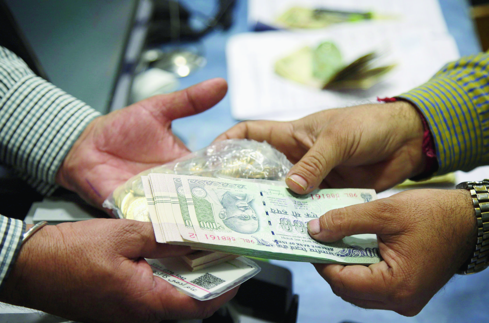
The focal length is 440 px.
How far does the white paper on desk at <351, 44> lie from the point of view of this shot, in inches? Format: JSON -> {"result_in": 21.9}
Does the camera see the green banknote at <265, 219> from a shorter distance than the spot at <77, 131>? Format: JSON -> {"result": true}
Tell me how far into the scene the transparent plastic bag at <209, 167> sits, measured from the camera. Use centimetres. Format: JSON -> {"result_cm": 33.7}
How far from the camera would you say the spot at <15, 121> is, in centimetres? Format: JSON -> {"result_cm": 36.1}
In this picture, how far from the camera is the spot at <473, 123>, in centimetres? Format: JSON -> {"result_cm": 35.4}
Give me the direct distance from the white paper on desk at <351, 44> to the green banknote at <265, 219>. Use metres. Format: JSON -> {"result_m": 0.343}
